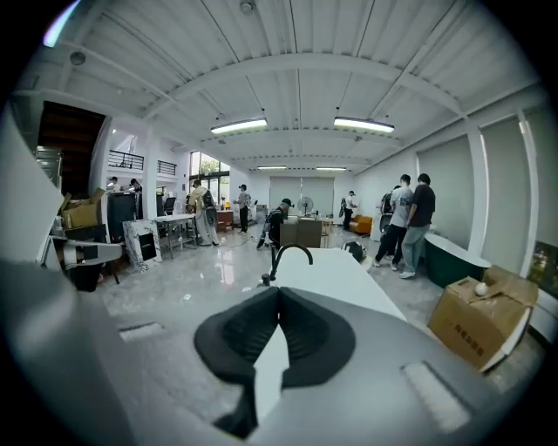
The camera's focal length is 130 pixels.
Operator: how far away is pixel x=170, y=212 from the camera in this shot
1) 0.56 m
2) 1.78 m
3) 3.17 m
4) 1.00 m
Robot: 3
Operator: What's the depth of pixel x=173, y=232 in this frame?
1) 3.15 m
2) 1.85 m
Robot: 1
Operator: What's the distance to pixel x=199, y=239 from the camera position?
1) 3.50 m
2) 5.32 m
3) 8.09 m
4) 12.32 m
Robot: 1
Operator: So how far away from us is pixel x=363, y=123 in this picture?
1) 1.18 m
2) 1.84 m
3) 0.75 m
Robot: 2
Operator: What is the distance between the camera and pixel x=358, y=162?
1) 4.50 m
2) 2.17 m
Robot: 1
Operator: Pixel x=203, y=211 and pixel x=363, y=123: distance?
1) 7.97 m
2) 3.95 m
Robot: 2
